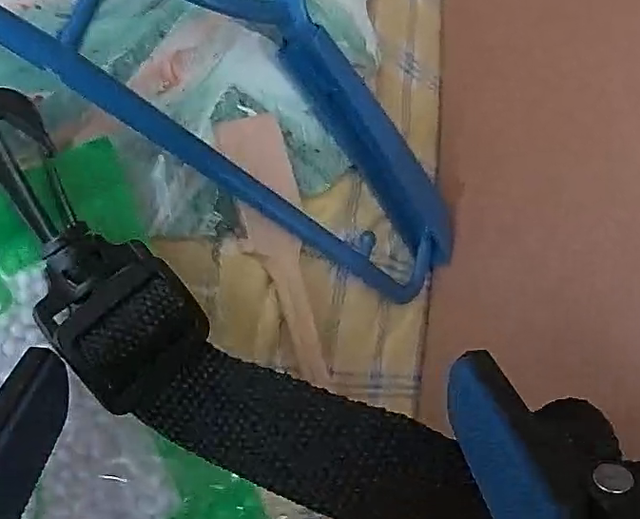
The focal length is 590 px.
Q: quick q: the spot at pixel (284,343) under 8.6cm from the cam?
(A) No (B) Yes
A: A
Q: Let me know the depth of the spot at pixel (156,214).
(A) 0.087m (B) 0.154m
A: B
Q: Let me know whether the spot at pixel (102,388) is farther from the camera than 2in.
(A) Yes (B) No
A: A
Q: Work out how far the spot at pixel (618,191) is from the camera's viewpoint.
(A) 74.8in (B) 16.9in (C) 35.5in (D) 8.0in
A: D
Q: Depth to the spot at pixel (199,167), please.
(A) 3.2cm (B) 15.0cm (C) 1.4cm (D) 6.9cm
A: B
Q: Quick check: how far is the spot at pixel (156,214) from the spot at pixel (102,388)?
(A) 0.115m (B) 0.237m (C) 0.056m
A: C
